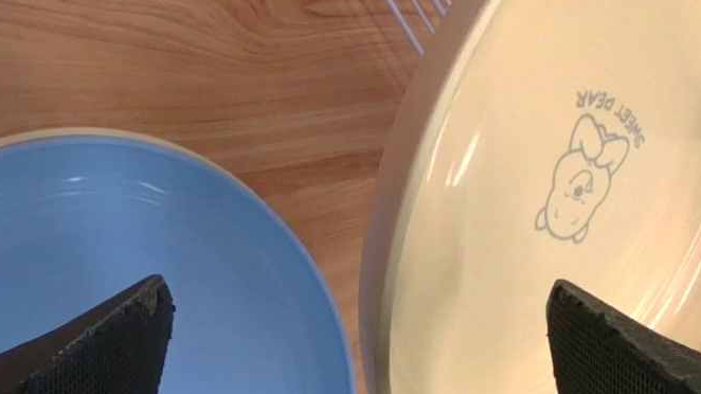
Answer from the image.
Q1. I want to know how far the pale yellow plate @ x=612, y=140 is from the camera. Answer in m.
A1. 0.207 meters

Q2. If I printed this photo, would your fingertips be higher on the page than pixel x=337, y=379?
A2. Yes

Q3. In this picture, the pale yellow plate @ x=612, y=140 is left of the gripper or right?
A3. Right

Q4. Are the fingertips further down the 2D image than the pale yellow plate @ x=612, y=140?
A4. Yes

